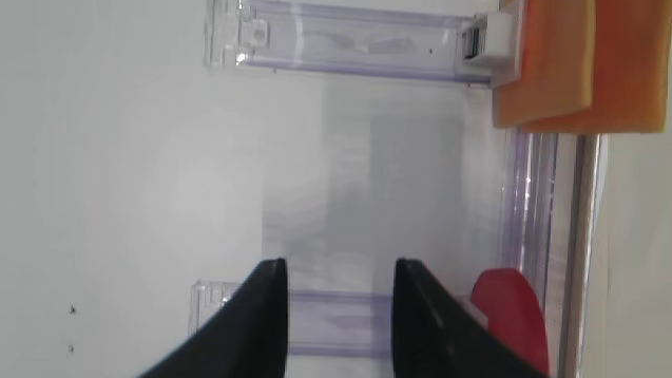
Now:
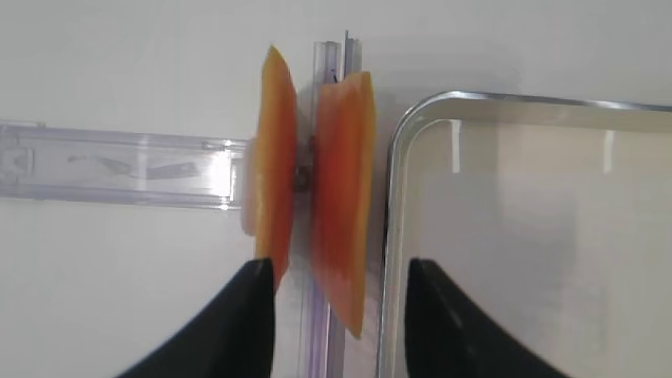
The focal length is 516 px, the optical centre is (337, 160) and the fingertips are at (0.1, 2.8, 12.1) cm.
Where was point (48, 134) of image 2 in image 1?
[280, 8]
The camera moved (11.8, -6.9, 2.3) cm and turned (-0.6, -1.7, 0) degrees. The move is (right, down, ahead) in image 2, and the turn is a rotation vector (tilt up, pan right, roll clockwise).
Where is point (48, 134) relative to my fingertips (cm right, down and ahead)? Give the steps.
In image 1: (280, 8)
Lens distortion: small
Without the rotation = (280, 8) rotated by (0.6, 1.7, 0) degrees = (295, 3)
Disparity in x = 295 − 48 = 247 px
Pixels from centre = 295 − 337 = -42 px
Depth = (focal length × move right − pixels from centre × move ahead) / disparity = (516 × 11.8 − (-42) × 2.3) / 247 = (6088.8 − (-96.6)) / 247 = 6185.4 / 247 = 25.0 cm
Right of the camera ≈ -13.8 cm
Down from the camera ≈ -1.2 cm
Offset = (right, down, depth) − fingertips = (-13.8, -1.2, 25.0) − (0.1, 2.8, 12.1) = (-13.9, -4.0, 12.9) cm
Would the fingertips close on that exact spot? no
